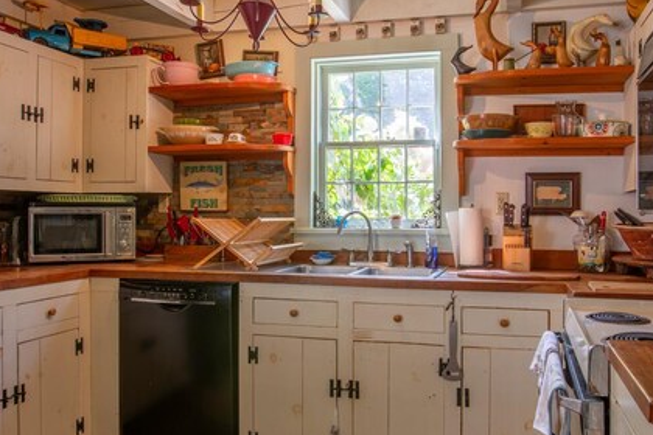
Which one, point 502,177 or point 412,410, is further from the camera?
point 502,177

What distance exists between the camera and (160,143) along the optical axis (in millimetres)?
3556

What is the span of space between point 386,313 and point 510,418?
684mm

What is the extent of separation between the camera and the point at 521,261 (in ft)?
10.00

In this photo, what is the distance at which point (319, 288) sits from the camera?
2.77 m

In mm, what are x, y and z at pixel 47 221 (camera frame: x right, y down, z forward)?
(-1497, 22, 3202)

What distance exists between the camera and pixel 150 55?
355 centimetres

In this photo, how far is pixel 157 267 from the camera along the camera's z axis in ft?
9.90

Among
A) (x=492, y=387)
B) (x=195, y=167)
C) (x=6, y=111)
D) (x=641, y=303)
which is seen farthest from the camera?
(x=195, y=167)

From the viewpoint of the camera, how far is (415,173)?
3470 mm

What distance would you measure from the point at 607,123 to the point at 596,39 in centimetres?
45

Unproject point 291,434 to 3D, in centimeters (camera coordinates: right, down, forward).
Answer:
(-16, 102, 278)

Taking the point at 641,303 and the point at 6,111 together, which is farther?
the point at 6,111

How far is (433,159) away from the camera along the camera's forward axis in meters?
3.44

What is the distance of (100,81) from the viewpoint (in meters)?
3.51

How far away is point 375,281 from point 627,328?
116 cm

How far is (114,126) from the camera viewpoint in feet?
11.5

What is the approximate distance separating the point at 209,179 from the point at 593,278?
2.18m

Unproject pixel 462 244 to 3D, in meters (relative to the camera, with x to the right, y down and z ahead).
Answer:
(0.71, 0.15, 3.19)

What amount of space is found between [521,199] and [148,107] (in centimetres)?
213

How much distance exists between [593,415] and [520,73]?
204 cm

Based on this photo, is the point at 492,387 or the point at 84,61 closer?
the point at 492,387

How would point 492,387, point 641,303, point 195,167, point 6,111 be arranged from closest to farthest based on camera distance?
point 641,303 < point 492,387 < point 6,111 < point 195,167
